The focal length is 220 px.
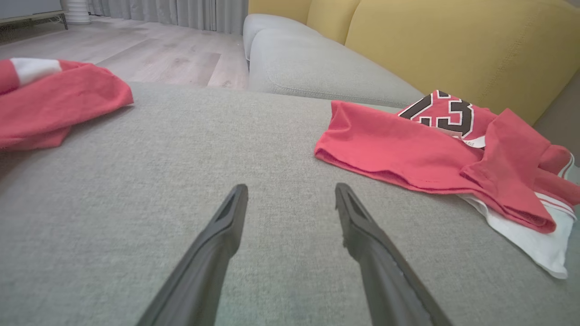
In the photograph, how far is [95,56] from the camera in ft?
4.803

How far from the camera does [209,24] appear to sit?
297.0 centimetres

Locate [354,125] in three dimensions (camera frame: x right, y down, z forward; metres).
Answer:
(0.075, -0.057, 0.262)

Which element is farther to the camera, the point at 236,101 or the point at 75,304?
the point at 236,101

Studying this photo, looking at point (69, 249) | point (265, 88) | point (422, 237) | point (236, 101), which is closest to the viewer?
point (69, 249)

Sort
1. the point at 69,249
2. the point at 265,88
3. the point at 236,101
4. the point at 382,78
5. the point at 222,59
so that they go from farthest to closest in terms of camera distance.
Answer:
1. the point at 222,59
2. the point at 382,78
3. the point at 265,88
4. the point at 236,101
5. the point at 69,249

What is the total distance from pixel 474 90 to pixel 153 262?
2.816 ft

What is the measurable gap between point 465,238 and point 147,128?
0.311 meters

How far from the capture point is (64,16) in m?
2.001

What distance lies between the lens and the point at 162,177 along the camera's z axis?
17.5 cm

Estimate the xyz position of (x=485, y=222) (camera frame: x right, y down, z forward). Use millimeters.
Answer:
(182, 45, 201)

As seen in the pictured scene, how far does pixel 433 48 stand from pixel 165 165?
3.132 ft

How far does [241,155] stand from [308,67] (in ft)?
1.757

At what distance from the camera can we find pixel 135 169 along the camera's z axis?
0.176m

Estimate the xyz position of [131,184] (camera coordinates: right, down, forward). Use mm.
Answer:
(-120, 8, 165)

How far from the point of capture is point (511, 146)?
0.783 ft

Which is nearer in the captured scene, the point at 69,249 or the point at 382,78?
the point at 69,249

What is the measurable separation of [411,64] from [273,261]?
1.010 m

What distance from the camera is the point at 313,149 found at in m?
0.238

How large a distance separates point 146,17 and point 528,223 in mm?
3967

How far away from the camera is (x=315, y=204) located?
7.04 inches

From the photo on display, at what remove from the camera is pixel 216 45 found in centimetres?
229.2

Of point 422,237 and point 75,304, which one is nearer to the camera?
point 75,304
